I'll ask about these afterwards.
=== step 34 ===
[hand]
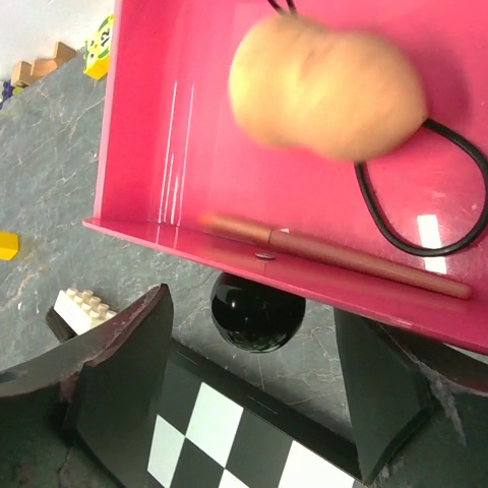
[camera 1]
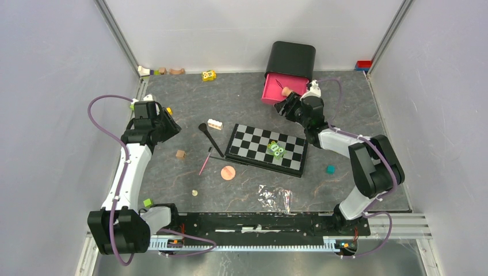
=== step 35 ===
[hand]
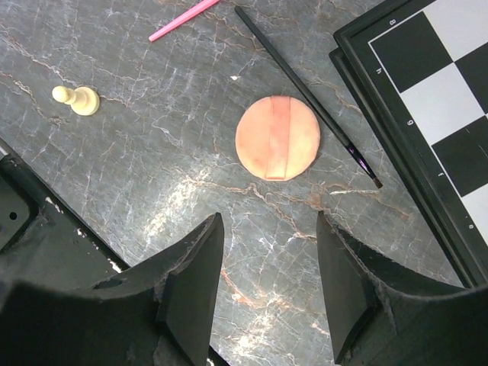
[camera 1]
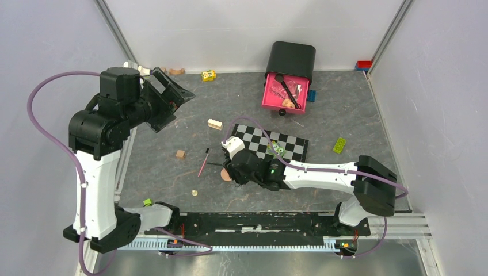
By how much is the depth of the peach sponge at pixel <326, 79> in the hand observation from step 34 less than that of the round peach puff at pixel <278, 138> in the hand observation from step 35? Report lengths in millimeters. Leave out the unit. 89
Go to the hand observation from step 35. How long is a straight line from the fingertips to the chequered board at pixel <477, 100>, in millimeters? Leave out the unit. 142
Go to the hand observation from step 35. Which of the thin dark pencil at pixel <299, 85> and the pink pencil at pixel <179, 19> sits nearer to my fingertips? thin dark pencil
